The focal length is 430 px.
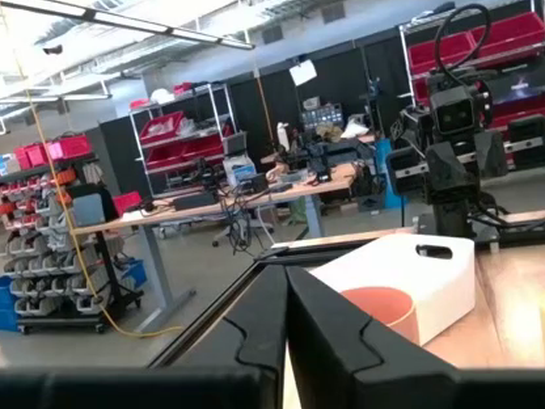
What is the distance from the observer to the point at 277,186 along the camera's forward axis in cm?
234.0

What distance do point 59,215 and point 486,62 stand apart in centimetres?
384.7

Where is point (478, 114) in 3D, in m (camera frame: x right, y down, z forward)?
(0.263, -0.114, 0.559)

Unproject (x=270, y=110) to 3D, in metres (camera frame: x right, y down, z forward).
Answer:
(-0.030, -1.067, 4.887)

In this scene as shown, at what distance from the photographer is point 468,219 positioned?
0.723 m

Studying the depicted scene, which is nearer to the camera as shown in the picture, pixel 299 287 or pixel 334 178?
pixel 299 287

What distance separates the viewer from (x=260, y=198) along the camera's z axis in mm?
2249

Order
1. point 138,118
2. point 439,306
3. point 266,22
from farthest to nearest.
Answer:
1. point 138,118
2. point 266,22
3. point 439,306

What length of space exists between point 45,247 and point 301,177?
191.5cm

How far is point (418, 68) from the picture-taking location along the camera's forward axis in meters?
4.097

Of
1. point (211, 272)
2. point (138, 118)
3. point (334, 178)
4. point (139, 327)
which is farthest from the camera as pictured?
point (138, 118)

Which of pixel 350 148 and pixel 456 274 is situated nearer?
pixel 456 274

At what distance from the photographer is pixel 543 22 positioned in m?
3.865

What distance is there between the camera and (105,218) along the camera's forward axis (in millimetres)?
2630

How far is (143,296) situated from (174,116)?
8.136ft

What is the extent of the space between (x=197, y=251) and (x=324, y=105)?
6.780 ft

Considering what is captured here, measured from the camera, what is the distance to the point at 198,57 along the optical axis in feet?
17.236

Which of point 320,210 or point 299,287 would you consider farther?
point 320,210

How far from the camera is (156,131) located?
5.107 m

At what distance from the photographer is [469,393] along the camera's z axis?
3.5 centimetres

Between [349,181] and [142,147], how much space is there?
369.2 cm

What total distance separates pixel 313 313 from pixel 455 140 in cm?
55.6

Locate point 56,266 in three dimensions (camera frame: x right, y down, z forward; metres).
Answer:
(-1.516, 0.438, 2.874)
